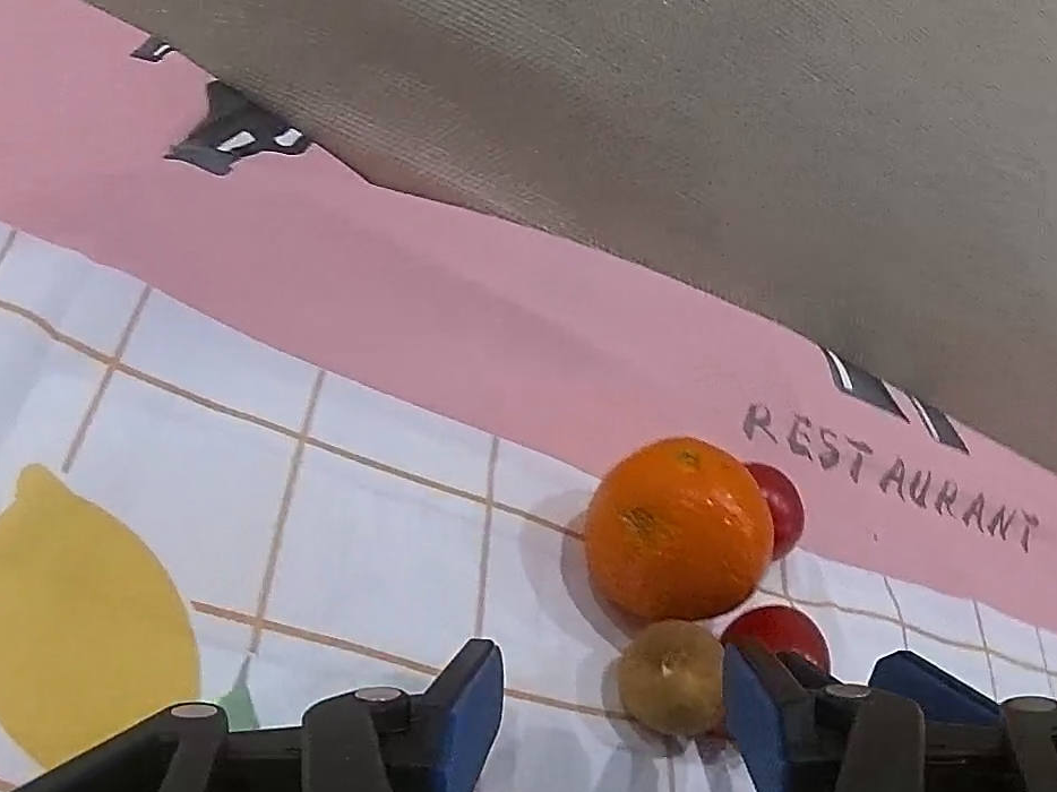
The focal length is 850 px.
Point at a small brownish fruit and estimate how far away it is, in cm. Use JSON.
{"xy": [668, 674], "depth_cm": 17.9}
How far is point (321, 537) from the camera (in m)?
0.174
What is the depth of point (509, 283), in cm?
25.0
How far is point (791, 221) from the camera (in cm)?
32.2
